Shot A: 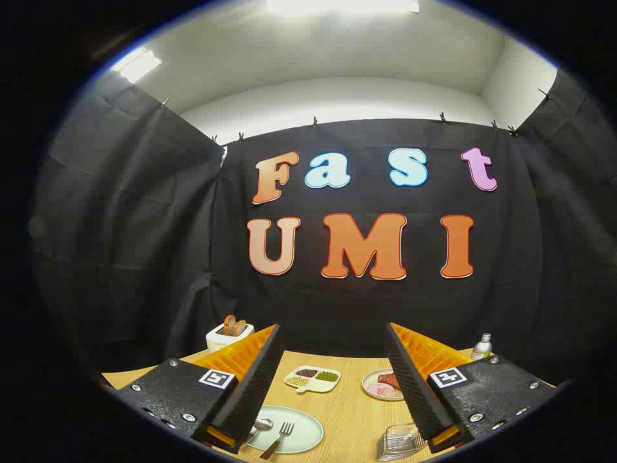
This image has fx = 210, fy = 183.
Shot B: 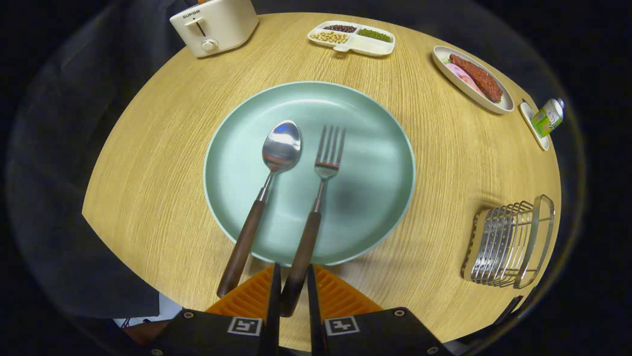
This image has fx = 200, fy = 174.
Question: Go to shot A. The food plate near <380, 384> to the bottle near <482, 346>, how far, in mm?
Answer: 320 millimetres

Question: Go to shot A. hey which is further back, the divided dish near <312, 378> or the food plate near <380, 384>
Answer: The divided dish

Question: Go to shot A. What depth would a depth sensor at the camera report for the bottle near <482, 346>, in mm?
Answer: 337 millimetres

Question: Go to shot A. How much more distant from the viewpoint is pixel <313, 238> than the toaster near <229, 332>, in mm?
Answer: 312 millimetres

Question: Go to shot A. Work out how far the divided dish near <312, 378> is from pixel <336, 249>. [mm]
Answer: 578 millimetres

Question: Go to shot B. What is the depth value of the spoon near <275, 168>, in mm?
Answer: 200 millimetres

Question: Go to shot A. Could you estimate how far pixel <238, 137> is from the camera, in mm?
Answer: 1230 millimetres

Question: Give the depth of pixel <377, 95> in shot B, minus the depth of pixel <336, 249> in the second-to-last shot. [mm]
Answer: -612 millimetres

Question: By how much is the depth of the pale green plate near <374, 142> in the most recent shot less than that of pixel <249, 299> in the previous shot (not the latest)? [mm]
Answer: 772 millimetres

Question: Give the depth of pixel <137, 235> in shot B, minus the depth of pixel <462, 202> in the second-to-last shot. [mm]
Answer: -516 millimetres

